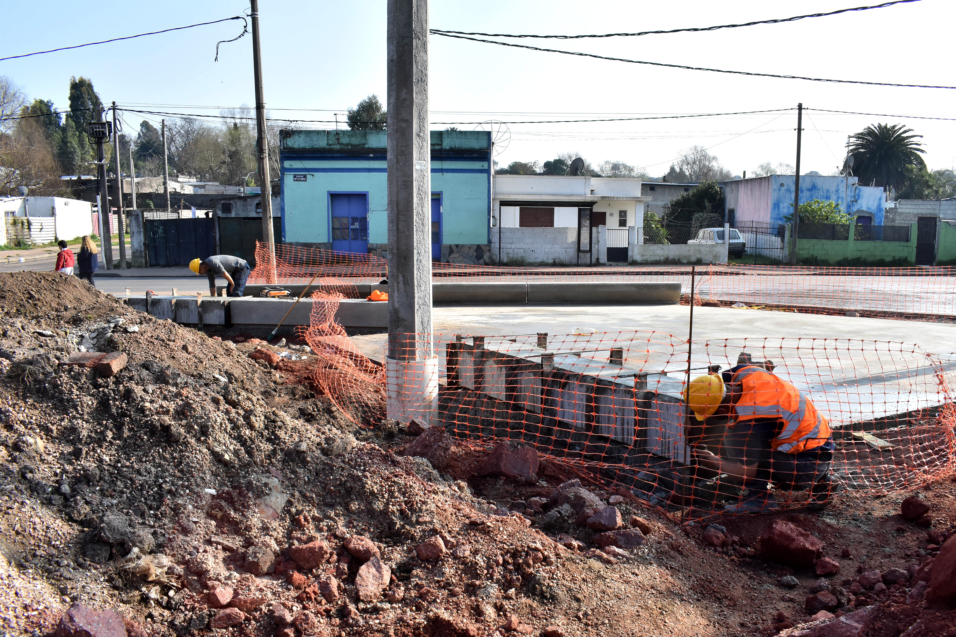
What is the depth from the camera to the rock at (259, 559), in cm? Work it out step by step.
Edge pixels: (244, 562), (274, 562)
True span across the line of sight ≈ 15.3 cm
Span in pixels = 274 - 244 = 30 px
Focal length ≈ 650 px
Distance from the camera = focal length * true span / span in pixels = 650 * 15.3 / 30 = 331.5 cm
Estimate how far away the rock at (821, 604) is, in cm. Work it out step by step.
Edge pixels: (804, 606), (837, 598)
True span across the line of sight ≈ 17.0 cm
Span in pixels = sqrt((837 - 804)^2 + (606 - 598)^2) = 34 px
Distance from the camera = focal length * true span / span in pixels = 650 * 17.0 / 34 = 325.0 cm
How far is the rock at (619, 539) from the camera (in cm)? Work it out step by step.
Edge pixels: (593, 543), (643, 535)
True span across the line of sight ≈ 29.8 cm
Span in pixels = sqrt((643 - 593)^2 + (543 - 535)^2) = 51 px
Distance from the camera = focal length * true span / span in pixels = 650 * 29.8 / 51 = 379.8 cm
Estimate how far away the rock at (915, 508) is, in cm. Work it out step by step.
Edge pixels: (900, 508), (930, 508)
True span across the line of sight ≈ 19.9 cm
Span in pixels = 930 - 900 = 30 px
Distance from the camera = focal length * true span / span in pixels = 650 * 19.9 / 30 = 431.2 cm
